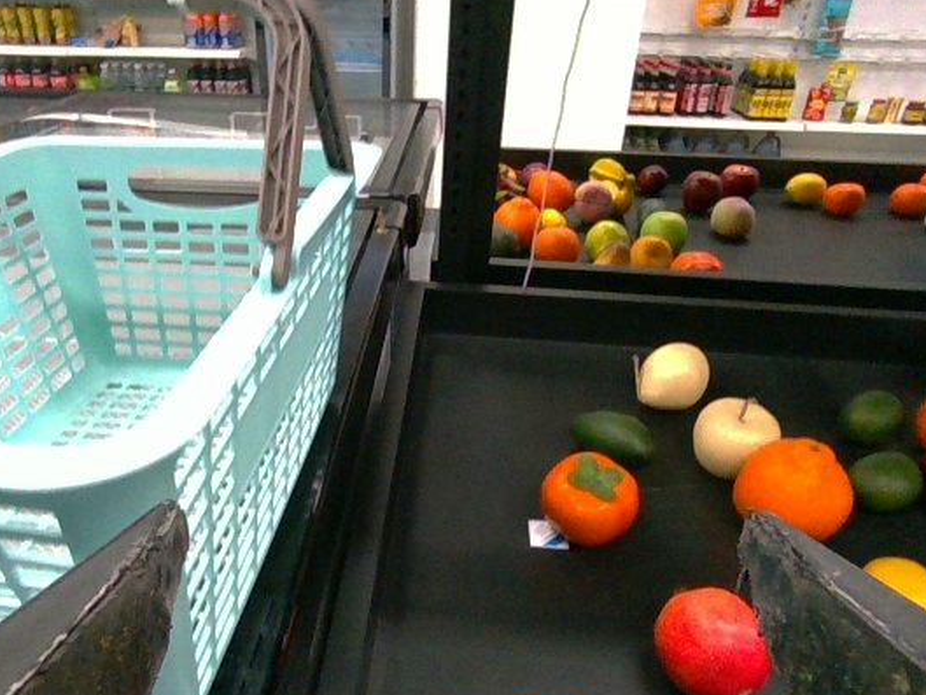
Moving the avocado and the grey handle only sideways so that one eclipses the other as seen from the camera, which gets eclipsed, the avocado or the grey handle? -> the avocado
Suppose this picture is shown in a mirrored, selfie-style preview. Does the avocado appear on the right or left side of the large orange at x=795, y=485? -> right
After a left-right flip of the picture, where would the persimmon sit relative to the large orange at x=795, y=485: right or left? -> right
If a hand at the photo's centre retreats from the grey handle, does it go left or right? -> right
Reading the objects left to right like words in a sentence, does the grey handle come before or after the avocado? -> before
